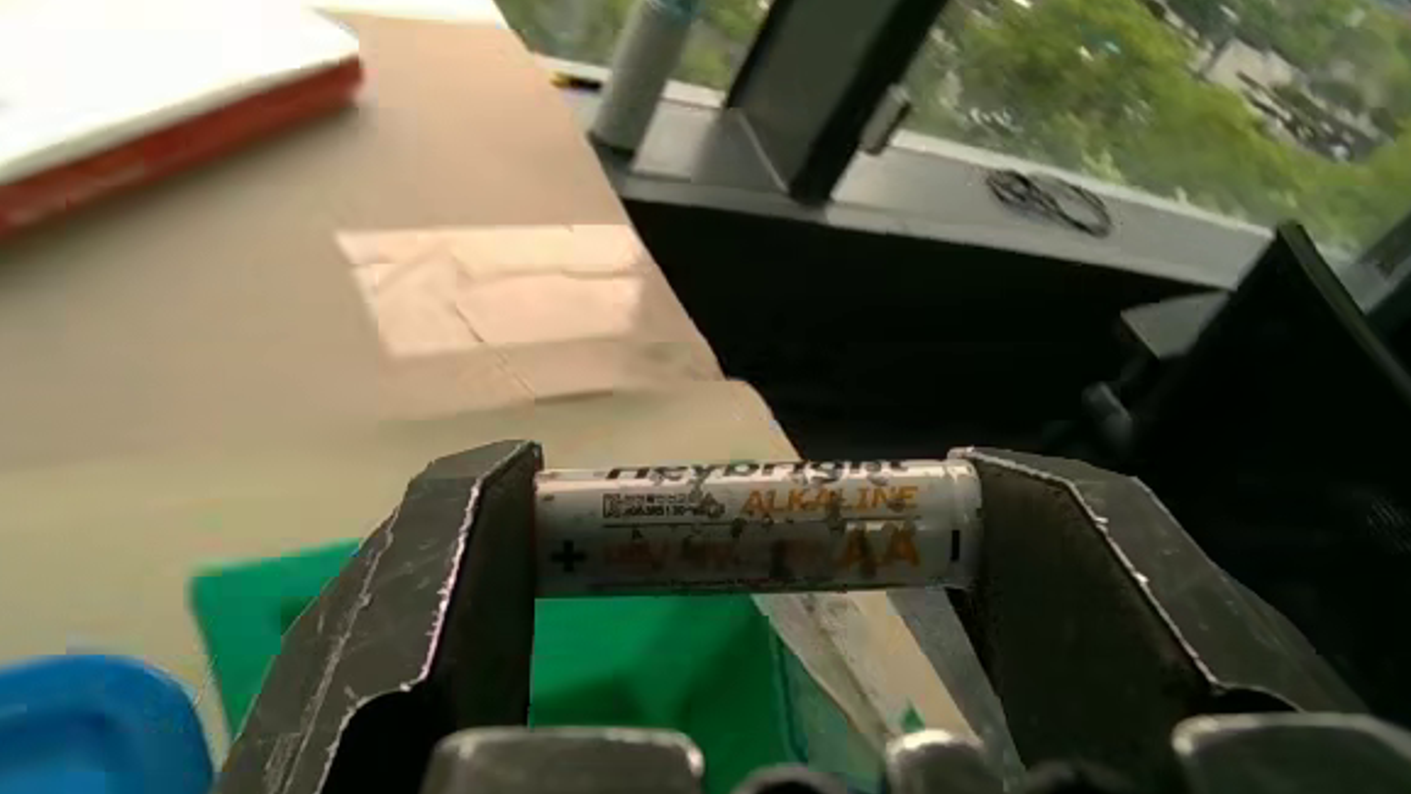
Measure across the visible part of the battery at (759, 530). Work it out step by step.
True size ~ 1.4 cm
Edge pixels: (757, 462), (761, 591)
Size in pixels = sqrt((761 - 757)**2 + (591 - 462)**2) = 129 px
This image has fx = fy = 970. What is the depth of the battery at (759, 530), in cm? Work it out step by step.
Depth = focal length * true size / size in pixels = 970 * 1.4 / 129 = 10.5 cm
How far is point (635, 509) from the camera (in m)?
0.105
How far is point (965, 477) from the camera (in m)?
0.105
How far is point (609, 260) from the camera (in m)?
0.363
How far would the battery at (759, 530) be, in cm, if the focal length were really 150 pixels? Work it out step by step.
Depth = focal length * true size / size in pixels = 150 * 1.4 / 129 = 1.6 cm
